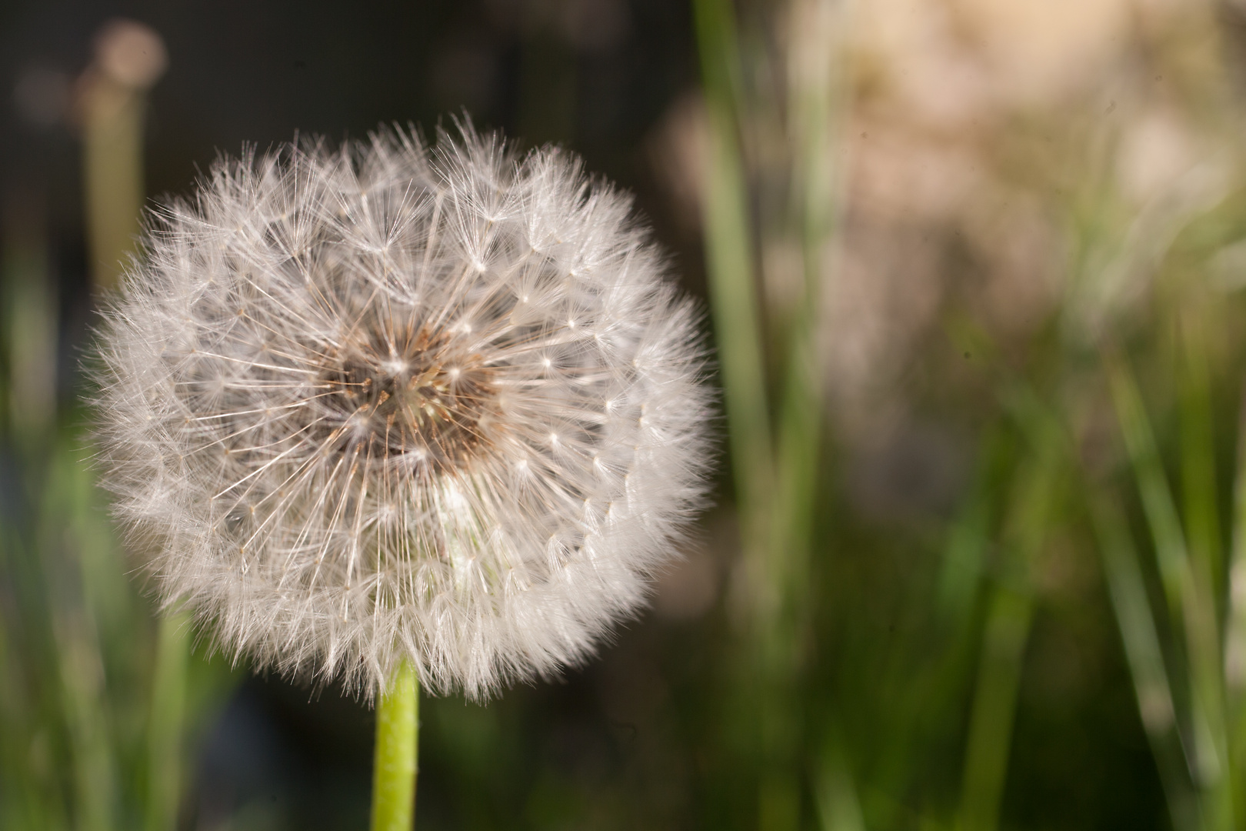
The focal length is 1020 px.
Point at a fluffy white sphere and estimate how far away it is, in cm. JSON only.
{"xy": [401, 410], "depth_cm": 7.1}
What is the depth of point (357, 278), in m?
0.075
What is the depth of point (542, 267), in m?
0.080
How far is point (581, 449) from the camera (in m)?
0.078
